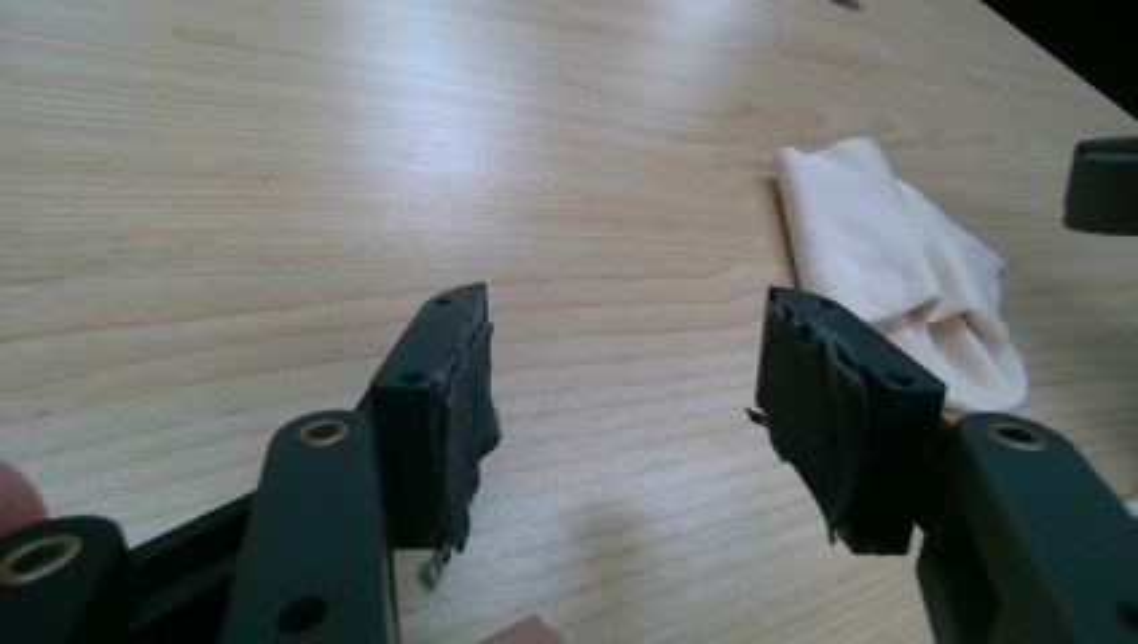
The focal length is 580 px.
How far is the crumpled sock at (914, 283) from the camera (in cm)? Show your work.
True span ≈ 11.0 cm
Opposite edges: (778, 159), (1026, 385)
Apparent span = √((1026 − 778)² + (385 − 159)²) = 336 px
Depth = focal length × true span ÷ apparent span = 580 × 11.0 ÷ 336 = 19.0 cm
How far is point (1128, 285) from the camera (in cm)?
26.8
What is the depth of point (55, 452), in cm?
9.5
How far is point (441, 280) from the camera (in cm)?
14.2
